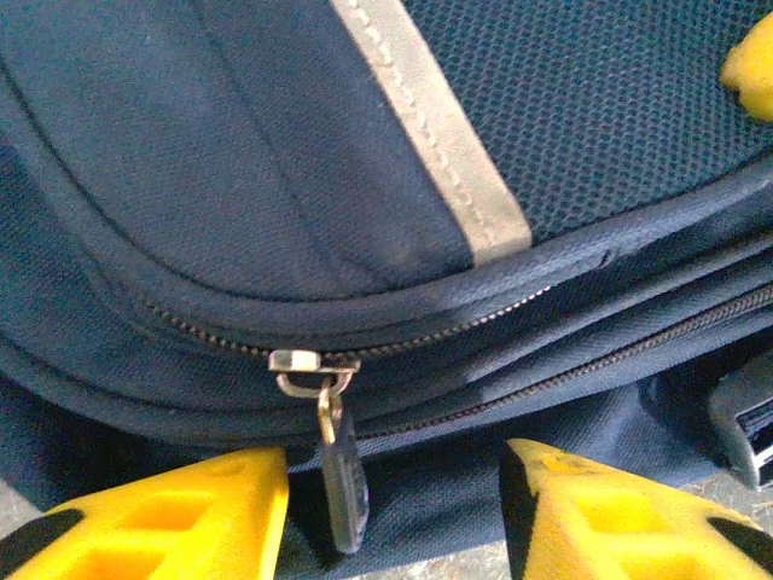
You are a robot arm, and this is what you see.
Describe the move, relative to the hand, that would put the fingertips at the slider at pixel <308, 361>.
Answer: 0.5 in to the left, 1.1 in up, 0.2 in back
